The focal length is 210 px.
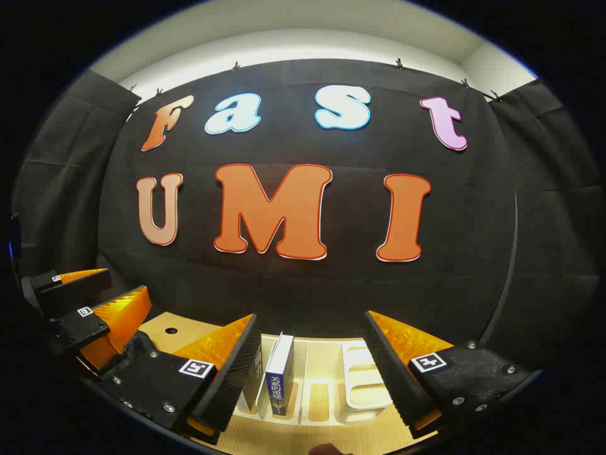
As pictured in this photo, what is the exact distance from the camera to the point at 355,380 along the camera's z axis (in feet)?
0.894

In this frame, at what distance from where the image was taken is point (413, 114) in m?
0.529

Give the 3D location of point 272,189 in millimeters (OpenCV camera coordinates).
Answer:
(-90, -127, 586)

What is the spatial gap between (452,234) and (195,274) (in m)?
0.934

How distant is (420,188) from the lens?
1.785ft

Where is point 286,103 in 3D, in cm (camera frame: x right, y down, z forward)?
(-5.5, -47.5, 57.2)

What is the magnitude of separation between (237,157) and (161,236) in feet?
1.471

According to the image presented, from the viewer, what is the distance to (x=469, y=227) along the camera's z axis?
55.2cm

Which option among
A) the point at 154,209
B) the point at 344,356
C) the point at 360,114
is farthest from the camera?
the point at 154,209

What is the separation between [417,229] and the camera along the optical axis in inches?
22.13

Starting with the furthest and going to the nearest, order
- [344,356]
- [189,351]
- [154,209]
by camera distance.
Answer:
[154,209], [344,356], [189,351]

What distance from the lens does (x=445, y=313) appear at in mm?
596

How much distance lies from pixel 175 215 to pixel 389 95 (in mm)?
914

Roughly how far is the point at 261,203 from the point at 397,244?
43.2cm

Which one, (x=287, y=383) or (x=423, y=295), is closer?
(x=287, y=383)

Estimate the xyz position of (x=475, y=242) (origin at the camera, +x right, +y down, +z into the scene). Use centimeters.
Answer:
(64.6, 5.9, 55.6)

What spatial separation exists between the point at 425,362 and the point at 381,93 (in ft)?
2.647

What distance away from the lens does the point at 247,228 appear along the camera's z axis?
607mm

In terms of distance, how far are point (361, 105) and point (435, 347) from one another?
2.382ft

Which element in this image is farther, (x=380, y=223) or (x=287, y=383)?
(x=380, y=223)

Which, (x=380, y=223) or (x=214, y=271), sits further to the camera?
(x=214, y=271)

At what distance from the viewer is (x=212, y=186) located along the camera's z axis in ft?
1.992

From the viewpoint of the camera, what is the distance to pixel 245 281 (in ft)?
2.115
